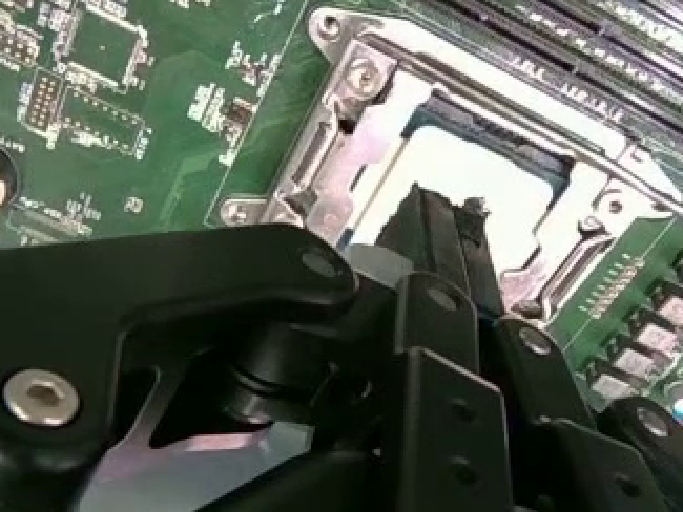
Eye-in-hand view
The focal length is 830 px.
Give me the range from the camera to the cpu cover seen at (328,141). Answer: The cpu cover seen at (328,141) sits about 0.20 m away.
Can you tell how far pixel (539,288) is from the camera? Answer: Maybe 0.22 m.
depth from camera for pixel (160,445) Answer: Roughly 0.10 m.
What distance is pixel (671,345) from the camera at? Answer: Somewhere near 0.23 m.
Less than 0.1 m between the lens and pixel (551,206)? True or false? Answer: False.
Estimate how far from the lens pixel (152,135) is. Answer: Estimated at 0.21 m.
